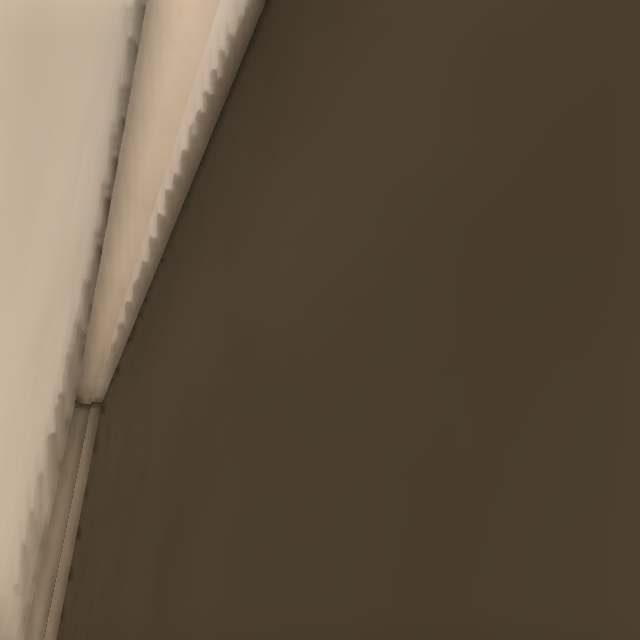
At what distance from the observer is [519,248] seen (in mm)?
140

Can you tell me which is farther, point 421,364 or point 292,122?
point 292,122

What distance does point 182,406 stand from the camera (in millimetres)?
547

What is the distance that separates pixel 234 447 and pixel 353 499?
173 millimetres

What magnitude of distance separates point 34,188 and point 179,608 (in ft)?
1.334

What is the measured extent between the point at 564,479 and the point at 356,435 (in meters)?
0.099

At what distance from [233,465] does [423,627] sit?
0.715 ft

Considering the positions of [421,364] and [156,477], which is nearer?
[421,364]

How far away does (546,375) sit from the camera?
4.87 inches

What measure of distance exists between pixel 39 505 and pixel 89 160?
0.499 metres

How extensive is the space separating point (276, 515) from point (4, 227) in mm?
216

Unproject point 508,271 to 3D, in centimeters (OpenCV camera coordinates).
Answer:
(5.9, -1.5, 14.2)

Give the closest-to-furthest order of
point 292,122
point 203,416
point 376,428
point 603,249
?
point 603,249 < point 376,428 < point 292,122 < point 203,416

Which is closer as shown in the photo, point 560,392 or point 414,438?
point 560,392

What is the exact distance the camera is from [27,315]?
14.0 cm

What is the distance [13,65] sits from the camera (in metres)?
0.071

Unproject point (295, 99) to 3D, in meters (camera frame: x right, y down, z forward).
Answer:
(-0.020, -0.183, 0.375)

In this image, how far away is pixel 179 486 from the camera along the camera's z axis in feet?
1.582

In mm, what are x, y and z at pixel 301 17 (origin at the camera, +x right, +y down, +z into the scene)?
(-17, -271, 406)

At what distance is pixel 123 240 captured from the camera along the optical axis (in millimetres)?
1044

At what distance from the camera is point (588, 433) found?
111 millimetres

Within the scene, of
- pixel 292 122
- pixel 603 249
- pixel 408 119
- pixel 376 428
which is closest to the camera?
pixel 603 249

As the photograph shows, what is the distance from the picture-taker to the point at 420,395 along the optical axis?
16.8cm
